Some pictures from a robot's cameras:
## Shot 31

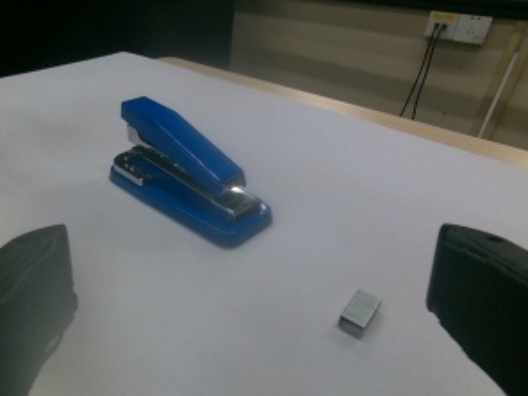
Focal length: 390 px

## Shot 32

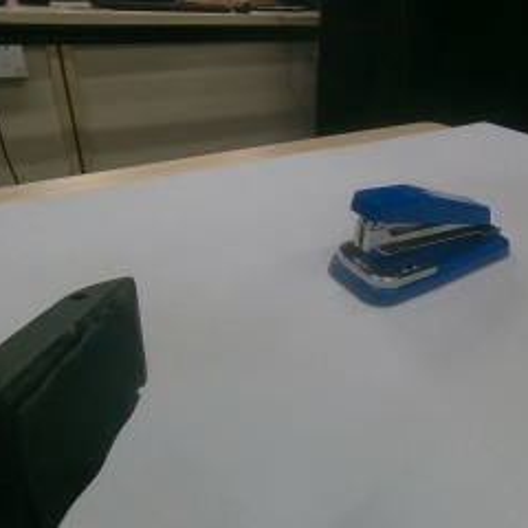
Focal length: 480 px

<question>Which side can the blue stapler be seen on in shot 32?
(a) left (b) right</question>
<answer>(b)</answer>
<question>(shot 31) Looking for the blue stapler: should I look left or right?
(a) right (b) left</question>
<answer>(b)</answer>
